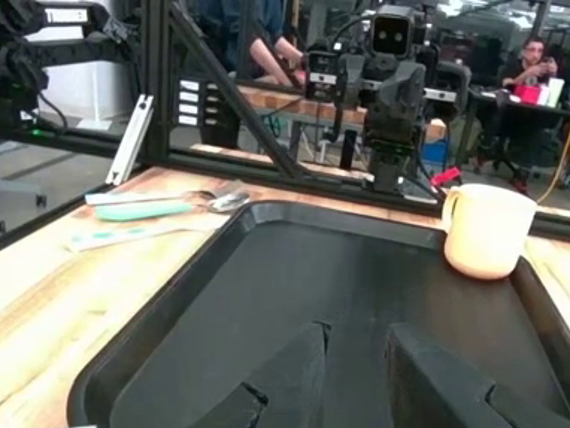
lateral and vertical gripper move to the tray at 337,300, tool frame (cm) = 0.5 to the right and 14.1 down
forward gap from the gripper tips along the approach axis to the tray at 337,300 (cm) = 33.5
